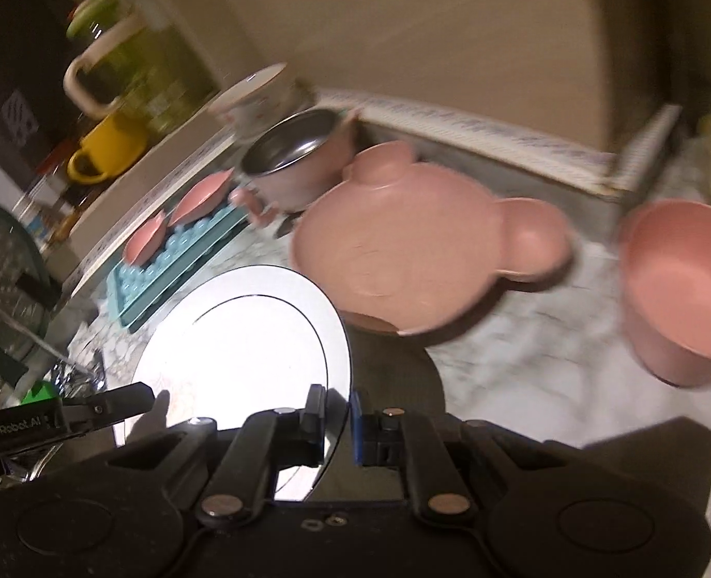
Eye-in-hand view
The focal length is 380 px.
* **distance camera to the spot at (307, 300) (m):** 0.170
* **distance camera to the spot at (477, 161) (m):** 0.304
* **distance camera to the spot at (322, 24) (m):** 0.331
* **distance camera to the spot at (300, 131) (m):** 0.425
* **distance camera to the spot at (189, 209) (m):** 0.450
* **distance camera to the spot at (497, 362) (m):** 0.239
* **measured depth of the spot at (490, 112) (m):** 0.268
* **est. distance the spot at (189, 209) to the spot at (307, 300) (m):** 0.354
